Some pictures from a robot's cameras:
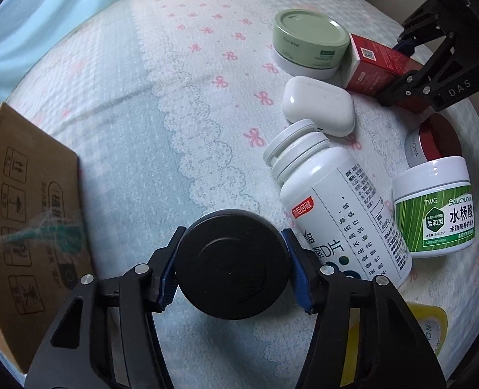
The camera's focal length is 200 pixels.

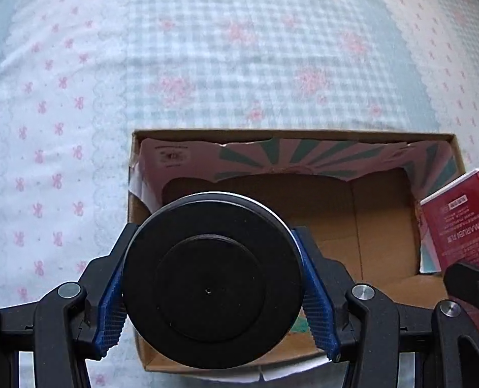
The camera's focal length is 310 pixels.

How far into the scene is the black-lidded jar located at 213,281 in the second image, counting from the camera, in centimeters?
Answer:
7.6
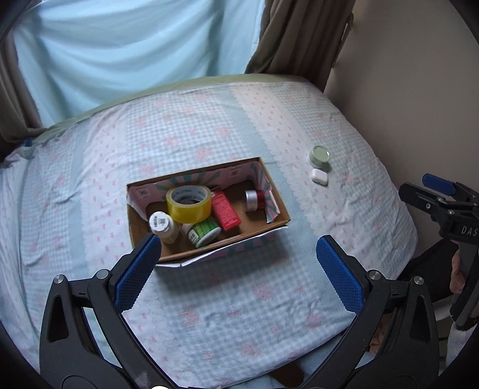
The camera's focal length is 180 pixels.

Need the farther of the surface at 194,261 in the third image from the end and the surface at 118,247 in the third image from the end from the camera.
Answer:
surface at 118,247 in the third image from the end
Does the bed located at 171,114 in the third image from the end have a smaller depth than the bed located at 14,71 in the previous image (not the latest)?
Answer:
Yes.
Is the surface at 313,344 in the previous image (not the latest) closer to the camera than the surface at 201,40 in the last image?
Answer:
Yes.
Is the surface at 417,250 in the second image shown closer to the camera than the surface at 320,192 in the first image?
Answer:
No.
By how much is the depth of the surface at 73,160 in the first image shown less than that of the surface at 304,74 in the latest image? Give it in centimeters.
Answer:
79.6
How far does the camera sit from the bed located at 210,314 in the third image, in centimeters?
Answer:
32.5
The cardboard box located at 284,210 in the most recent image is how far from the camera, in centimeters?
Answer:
37.6
